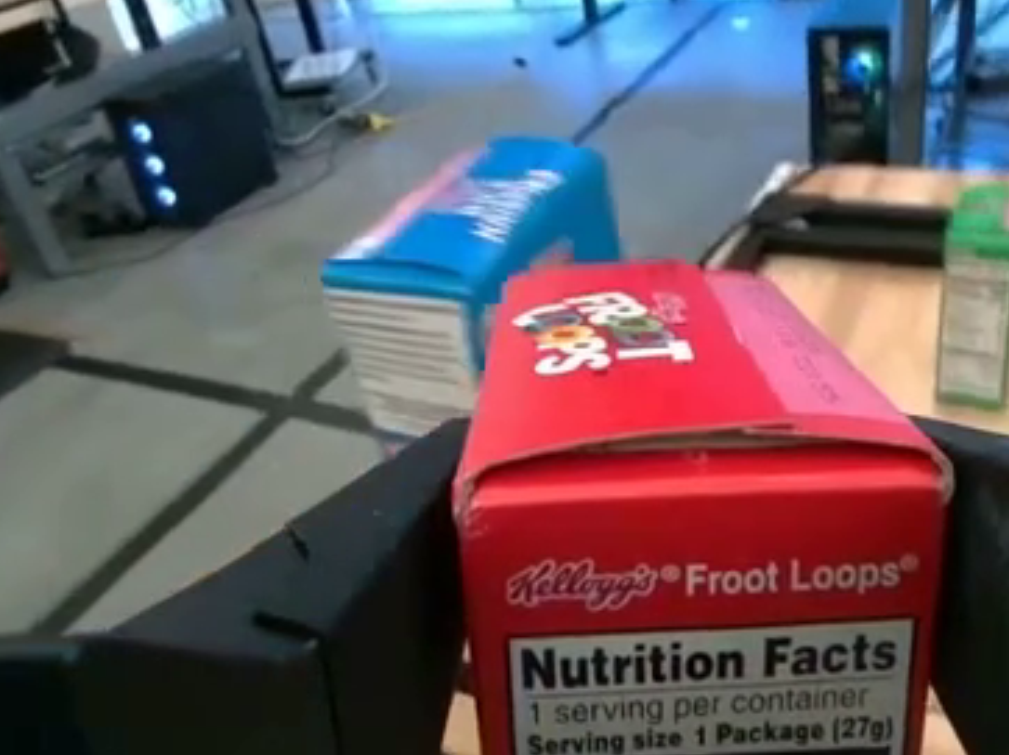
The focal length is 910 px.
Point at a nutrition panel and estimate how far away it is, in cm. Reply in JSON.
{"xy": [692, 683], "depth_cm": 8.4}
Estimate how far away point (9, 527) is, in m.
1.83
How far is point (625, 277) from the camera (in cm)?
13.2
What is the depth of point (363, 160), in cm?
352.6
